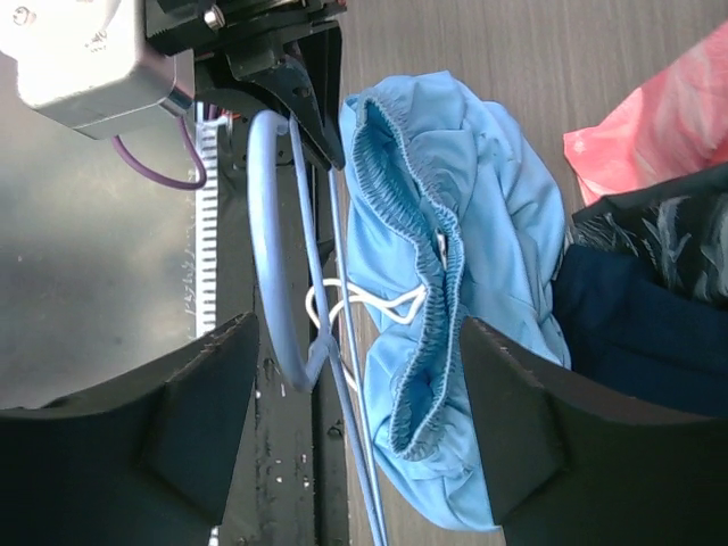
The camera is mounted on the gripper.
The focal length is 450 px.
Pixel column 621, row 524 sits 6.2 centimeters from the camera.
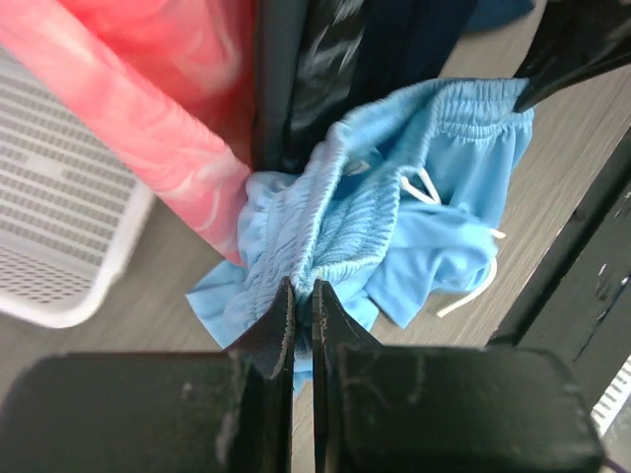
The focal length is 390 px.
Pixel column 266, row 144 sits 26.1 centimeters from the camera.
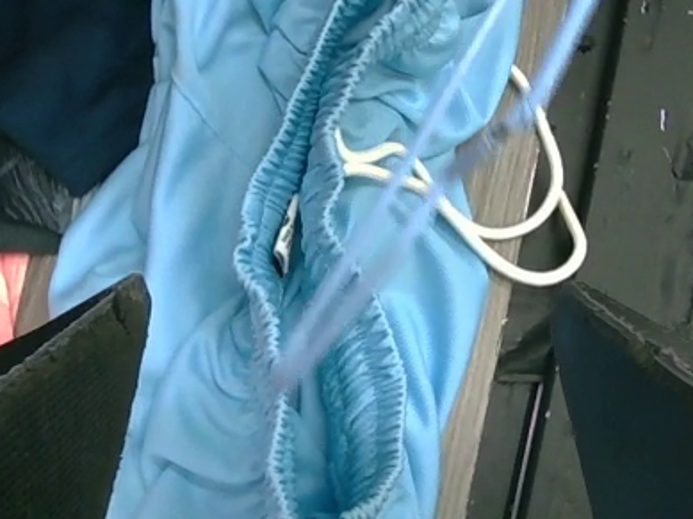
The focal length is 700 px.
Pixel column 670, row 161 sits 35.9 centimeters from the camera.
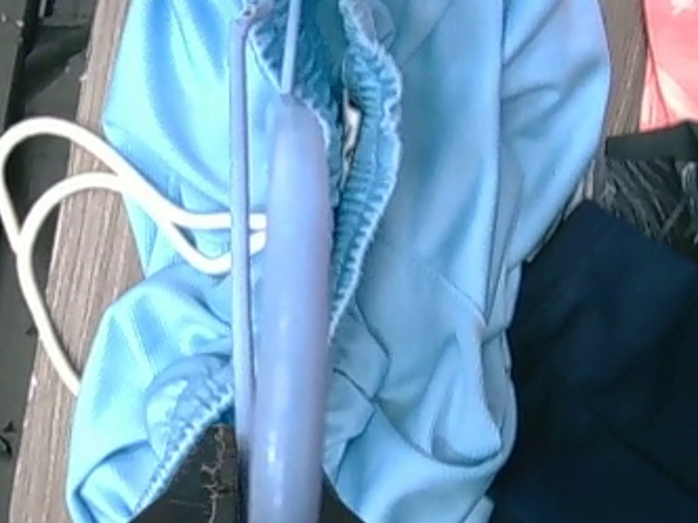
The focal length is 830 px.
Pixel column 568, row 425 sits 30.4 centimeters from the camera.
